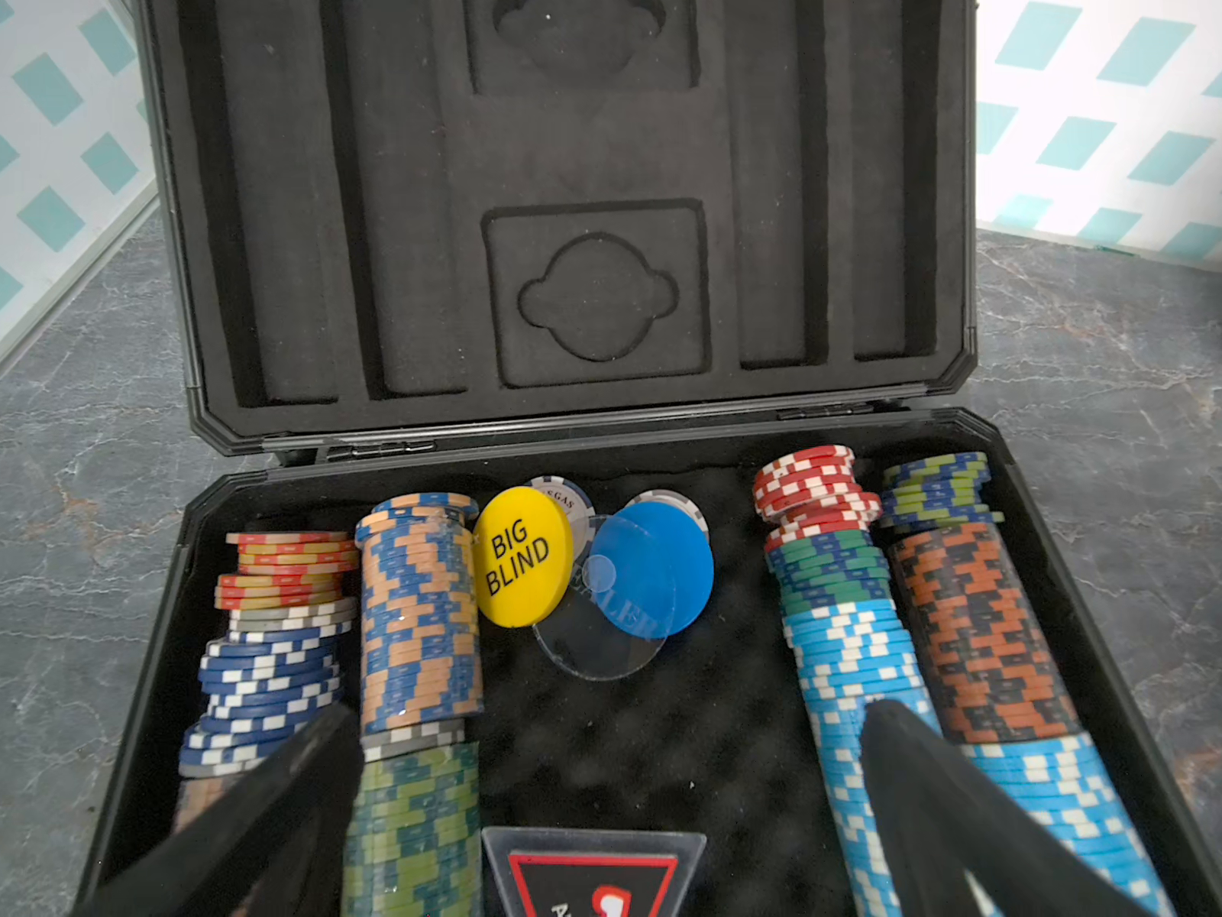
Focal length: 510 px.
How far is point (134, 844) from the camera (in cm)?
15.5
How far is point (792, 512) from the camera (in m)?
0.198
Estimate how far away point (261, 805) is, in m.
0.072
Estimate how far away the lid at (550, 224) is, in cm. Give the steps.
True span ≈ 33.0 cm
Edge pixels: (168, 225), (971, 223)
Span in pixels = sqrt((971 - 168)^2 + (225 - 223)^2) = 803 px
Depth = focal length * true span / span in pixels = 510 * 33.0 / 803 = 21.0 cm
